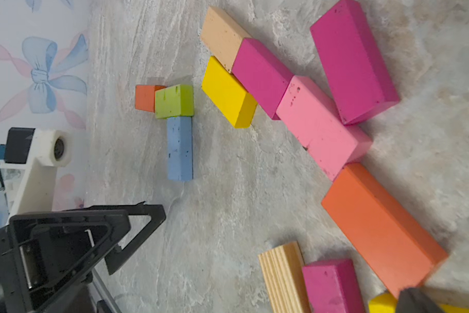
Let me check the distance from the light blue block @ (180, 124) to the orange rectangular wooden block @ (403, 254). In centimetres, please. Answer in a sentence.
It's about 23.7 centimeters.
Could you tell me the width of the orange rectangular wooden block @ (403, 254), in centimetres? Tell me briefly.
roughly 3.2 centimeters
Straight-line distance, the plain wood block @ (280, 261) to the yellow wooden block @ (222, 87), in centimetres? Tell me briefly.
Close to 13.4 centimeters.
